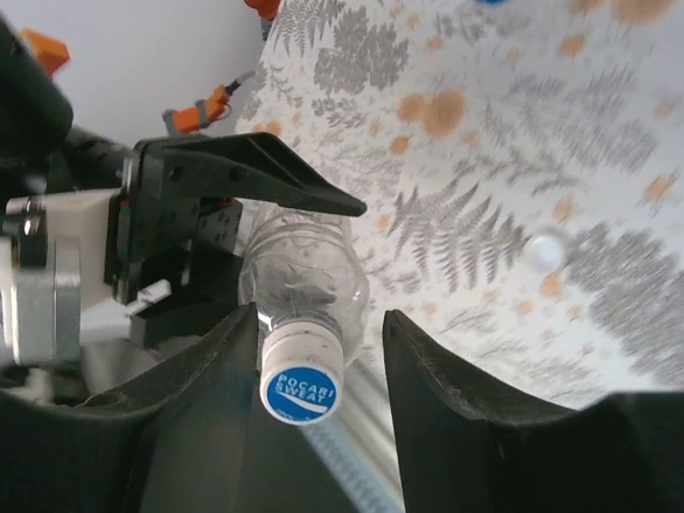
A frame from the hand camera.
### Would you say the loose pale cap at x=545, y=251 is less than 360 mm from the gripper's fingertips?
Yes

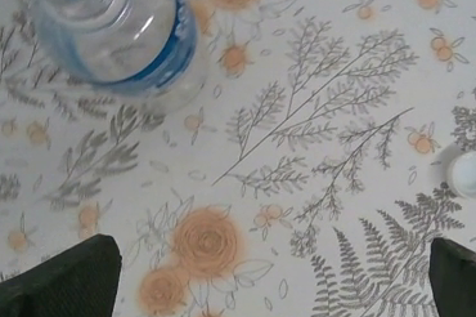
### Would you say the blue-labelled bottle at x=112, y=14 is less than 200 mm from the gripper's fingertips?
Yes

